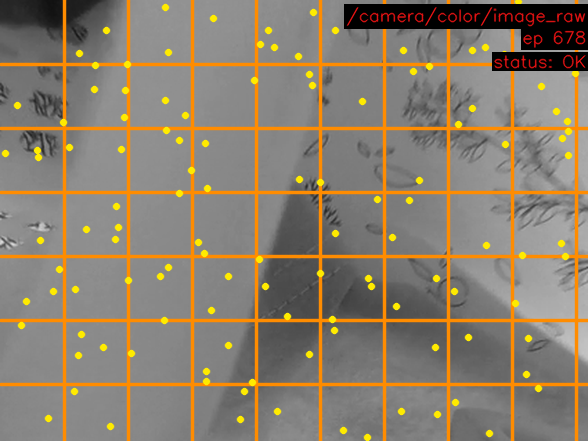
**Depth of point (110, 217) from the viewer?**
121 mm.

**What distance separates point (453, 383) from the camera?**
133 mm.

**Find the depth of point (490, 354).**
133 mm.

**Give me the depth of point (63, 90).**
138 mm.

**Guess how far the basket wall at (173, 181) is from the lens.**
121 mm.

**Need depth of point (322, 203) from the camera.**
136 mm.

